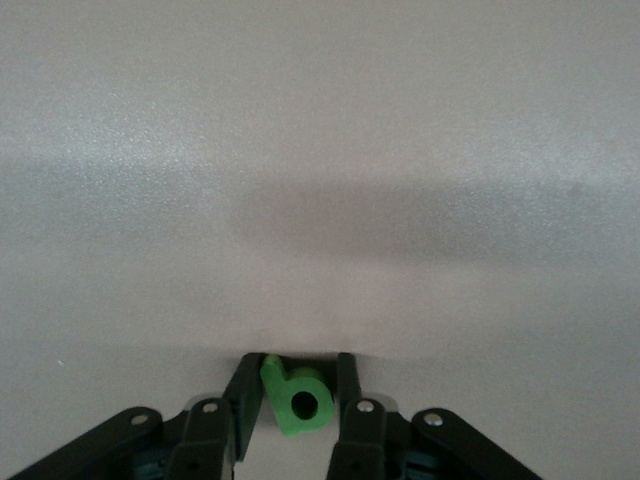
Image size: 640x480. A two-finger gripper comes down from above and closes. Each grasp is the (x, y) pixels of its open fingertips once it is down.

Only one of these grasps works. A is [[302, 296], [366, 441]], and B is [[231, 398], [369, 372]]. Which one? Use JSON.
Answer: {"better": "B", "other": "slips"}

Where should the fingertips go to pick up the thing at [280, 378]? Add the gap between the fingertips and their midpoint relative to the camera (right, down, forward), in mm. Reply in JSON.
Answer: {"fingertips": [[244, 401], [356, 375]], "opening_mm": 47, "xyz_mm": [-9, 58, 156]}

